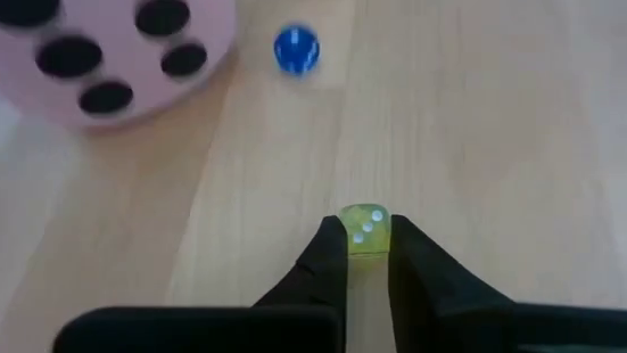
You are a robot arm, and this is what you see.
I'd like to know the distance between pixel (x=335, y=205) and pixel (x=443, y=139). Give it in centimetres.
5.0 centimetres
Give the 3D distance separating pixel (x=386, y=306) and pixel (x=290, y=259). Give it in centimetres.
4.7 centimetres
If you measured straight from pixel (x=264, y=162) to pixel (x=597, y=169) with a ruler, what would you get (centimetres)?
12.4 centimetres
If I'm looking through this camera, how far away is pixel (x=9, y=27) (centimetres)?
10.1 centimetres
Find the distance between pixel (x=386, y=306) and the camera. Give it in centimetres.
8.3 centimetres
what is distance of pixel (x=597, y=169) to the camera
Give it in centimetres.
13.3 centimetres
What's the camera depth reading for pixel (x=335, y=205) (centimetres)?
13.0 centimetres
